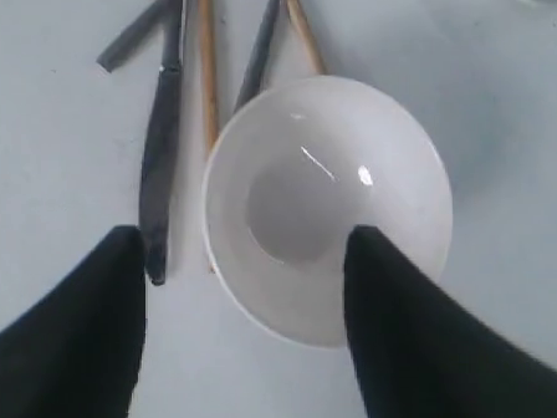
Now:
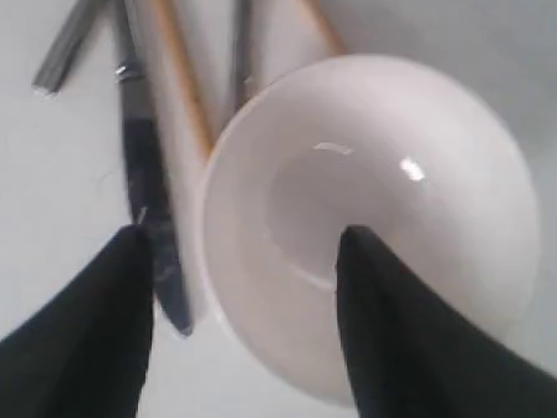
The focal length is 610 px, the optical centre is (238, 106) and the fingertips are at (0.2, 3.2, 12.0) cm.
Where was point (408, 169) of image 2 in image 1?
[362, 175]
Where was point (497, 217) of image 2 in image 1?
[423, 220]
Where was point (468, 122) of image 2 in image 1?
[412, 138]
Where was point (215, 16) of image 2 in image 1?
[242, 42]
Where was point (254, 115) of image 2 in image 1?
[252, 113]
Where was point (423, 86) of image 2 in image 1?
[384, 106]
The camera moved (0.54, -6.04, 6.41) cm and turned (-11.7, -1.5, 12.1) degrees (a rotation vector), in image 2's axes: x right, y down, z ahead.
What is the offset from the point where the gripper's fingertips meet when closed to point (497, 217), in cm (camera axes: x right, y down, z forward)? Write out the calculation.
In image 1: (423, 220)
Lens distortion: small
With the camera's turn undone = (423, 220) rotated by (11.7, 1.5, -12.1) degrees = (445, 53)
Shift in y = 53 - 217 = -164 px
Pixels from centre = 53 - 106 = -53 px
Depth = (focal length * move down - pixels from centre * move ahead) / shift = (610 * (-6.04) - (-53) * 6.41) / (-164) = (-3684.4 - (-339.73)) / (-164) = -3344.67 / (-164) = 20.4 cm
Right of the camera = (x - centre x) * depth / focal length = (497 - 238) * 20.4 / 610 = 8.7 cm
Down from the camera = (y - centre y) * depth / focal length = (217 - 106) * 20.4 / 610 = 3.7 cm
From the fingertips = (right, down, depth) - fingertips = (8.7, 3.7, 20.4) - (0.2, 3.2, 12.0) = (8.5, 0.5, 8.4) cm
Between the fingers? no
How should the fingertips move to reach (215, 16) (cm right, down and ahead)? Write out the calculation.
In image 1: (242, 42)
Lens distortion: small
With the camera's turn undone = (242, 42) rotated by (11.7, 1.5, -12.1) degrees = (231, -89)
Shift in y = -89 - 16 = -105 px
Pixels from centre = -89 - 106 = -195 px
Depth = (focal length * move down - pixels from centre * move ahead) / shift = (610 * (-6.04) - (-195) * 6.41) / (-105) = (-3684.4 - (-1249.95)) / (-105) = -2434.45 / (-105) = 23.2 cm
Right of the camera = (x - centre x) * depth / focal length = (215 - 238) * 23.2 / 610 = -0.9 cm
Down from the camera = (y - centre y) * depth / focal length = (16 - 106) * 23.2 / 610 = -3.4 cm
From the fingertips = (right, down, depth) - fingertips = (-0.9, -3.4, 23.2) - (0.2, 3.2, 12.0) = (-1.1, -6.6, 11.2) cm
Between the fingers? no
